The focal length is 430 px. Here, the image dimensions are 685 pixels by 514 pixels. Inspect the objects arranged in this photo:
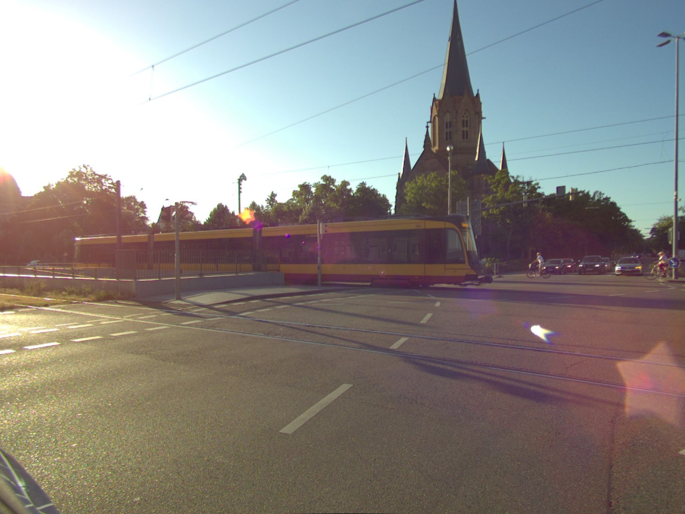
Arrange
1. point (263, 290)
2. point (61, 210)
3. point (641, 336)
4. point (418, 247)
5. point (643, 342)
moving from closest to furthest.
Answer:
point (643, 342) → point (641, 336) → point (263, 290) → point (418, 247) → point (61, 210)

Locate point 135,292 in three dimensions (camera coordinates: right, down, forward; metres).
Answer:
(-7.78, 1.30, 16.22)

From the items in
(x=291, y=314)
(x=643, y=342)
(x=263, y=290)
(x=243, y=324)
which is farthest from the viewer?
(x=263, y=290)

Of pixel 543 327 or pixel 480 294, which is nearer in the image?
pixel 543 327

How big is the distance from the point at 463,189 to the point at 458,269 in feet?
166

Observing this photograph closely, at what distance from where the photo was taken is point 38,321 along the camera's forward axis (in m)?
11.2

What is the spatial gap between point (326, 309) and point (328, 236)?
11133 mm

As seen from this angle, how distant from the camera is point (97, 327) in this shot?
9.88 meters

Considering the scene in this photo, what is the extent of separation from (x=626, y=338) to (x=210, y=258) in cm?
1630

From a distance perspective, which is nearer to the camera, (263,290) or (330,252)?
(263,290)

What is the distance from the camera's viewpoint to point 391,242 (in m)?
23.0

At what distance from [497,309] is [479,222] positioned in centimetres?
892

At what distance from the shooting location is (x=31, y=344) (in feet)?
25.5

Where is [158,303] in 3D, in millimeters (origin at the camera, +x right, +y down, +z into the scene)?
(-6137, 1521, 14408)

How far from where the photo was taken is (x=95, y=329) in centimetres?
949

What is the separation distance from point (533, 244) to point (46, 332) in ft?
198

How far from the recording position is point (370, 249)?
2112cm

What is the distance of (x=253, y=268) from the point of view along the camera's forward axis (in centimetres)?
2572

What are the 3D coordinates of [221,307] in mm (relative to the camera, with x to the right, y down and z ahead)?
(-3632, 1481, 12905)

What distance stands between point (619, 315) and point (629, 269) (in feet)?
92.0

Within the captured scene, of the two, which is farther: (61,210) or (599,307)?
(61,210)

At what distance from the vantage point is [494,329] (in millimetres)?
8253

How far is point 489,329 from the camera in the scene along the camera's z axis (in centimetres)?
832
